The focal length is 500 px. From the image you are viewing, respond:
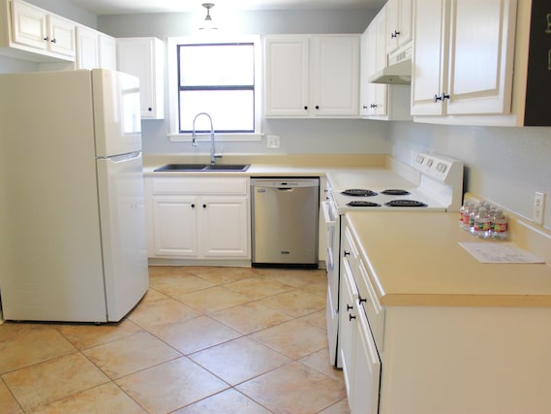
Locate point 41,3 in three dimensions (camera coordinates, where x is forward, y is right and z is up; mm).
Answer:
(3800, -1783, 1547)

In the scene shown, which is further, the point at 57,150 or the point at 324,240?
the point at 324,240

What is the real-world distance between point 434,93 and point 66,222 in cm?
233

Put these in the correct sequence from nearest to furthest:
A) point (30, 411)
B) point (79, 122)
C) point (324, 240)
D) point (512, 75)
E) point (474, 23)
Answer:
point (512, 75) → point (474, 23) → point (30, 411) → point (79, 122) → point (324, 240)

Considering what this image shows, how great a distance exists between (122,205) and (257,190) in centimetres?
133

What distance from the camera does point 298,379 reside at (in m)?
2.59

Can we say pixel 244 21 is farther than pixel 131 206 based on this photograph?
Yes

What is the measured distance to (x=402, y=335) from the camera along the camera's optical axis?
1.42 meters

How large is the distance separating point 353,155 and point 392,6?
1935 millimetres

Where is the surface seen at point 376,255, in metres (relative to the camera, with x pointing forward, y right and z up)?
(1.73, 0.35, -0.17)

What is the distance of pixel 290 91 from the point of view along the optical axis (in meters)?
4.47

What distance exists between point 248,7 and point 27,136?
2296 mm

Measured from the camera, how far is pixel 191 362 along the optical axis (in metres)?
2.78

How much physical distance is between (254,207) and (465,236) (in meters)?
2.46

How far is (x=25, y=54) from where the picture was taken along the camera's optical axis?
336 centimetres

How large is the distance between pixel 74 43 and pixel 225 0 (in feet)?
4.18

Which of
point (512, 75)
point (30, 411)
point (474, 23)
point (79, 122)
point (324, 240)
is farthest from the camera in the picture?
point (324, 240)

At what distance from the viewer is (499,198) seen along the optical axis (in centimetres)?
214

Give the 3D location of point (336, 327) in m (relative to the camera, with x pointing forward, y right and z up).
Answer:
(2.60, 0.32, -0.62)

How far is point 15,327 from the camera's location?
3.23m

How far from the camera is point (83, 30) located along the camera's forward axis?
389 cm

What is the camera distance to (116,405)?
2.36 meters

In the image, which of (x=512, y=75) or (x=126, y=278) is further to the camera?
(x=126, y=278)
